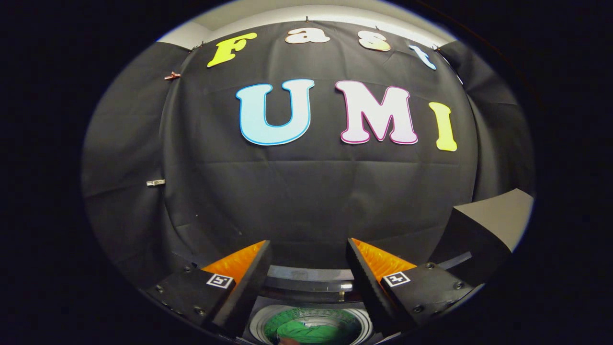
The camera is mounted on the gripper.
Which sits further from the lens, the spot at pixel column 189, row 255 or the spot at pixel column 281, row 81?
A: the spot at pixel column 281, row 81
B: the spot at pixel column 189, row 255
B
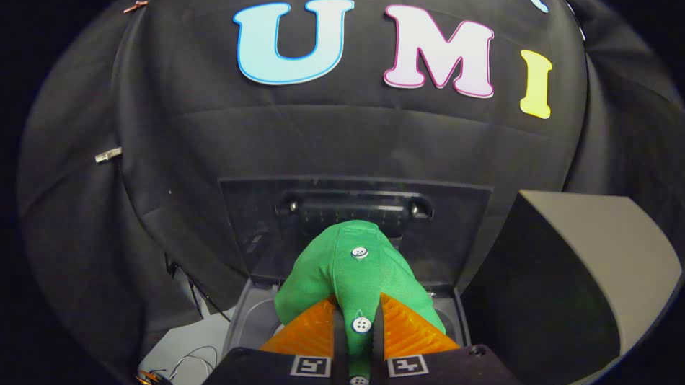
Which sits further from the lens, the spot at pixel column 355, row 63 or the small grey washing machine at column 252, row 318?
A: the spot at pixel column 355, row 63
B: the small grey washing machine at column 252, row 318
A
